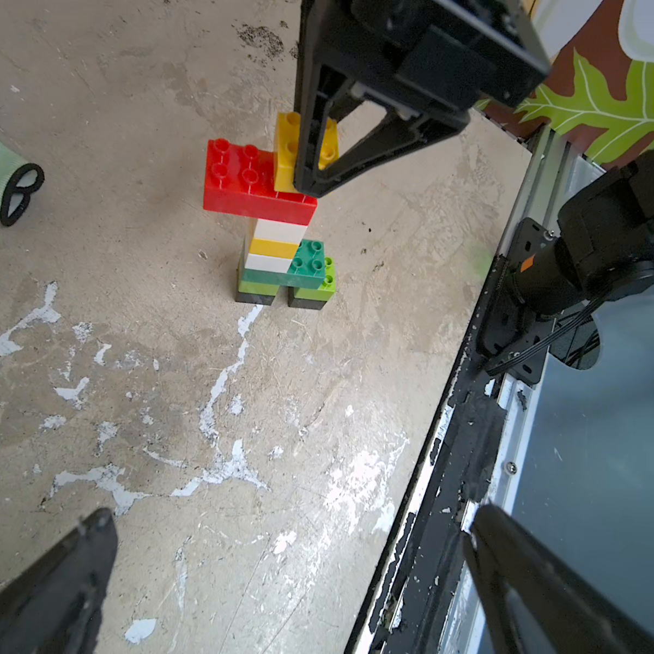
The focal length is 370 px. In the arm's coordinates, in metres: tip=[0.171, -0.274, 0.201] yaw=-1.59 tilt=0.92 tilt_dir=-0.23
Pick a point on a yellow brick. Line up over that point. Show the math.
Yellow brick: at (274, 248)
Going straight down, the gripper lands at: (230, 508)
Gap right in the image ≈ 0.010 m
Gap up in the image ≈ 0.149 m
Image right, in the arm's axes = (cos(yaw), sin(yaw)) = (cos(-1.59), sin(-1.59)) = (-0.019, -1.000)
Image up, in the arm's axes = (-sin(yaw), cos(yaw)) = (1.000, -0.019)
Move = gap right × image right + gap up × image up = 0.010 × (-0.019, -1.000) + 0.149 × (1.000, -0.019) = (0.149, -0.013) m
New position = tip + move = (0.171, -0.274) + (0.149, -0.013) = (0.320, -0.287) m
Length of the move = √(0.149² + (-0.013)²) = 0.150 m
Lined up before moving (within 0.02 m)? 0.150 ≥ 0.02, so no
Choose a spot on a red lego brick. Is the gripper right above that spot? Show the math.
Red lego brick: at (237, 182)
Going straight down, the gripper lands at: (230, 508)
Gap right in the image ≈ -0.020 m
Gap up in the image ≈ 0.152 m
Image right, in the arm's axes = (cos(yaw), sin(yaw)) = (cos(-1.59), sin(-1.59)) = (-0.019, -1.000)
Image up, in the arm's axes = (-sin(yaw), cos(yaw)) = (1.000, -0.019)
Move = gap right × image right + gap up × image up = -0.020 × (-0.019, -1.000) + 0.152 × (1.000, -0.019) = (0.152, 0.017) m
New position = tip + move = (0.171, -0.274) + (0.152, 0.017) = (0.323, -0.257) m
Length of the move = √(0.152² + 0.017²) = 0.153 m
Lined up (within 0.02 m)? 0.153 ≥ 0.02, so no
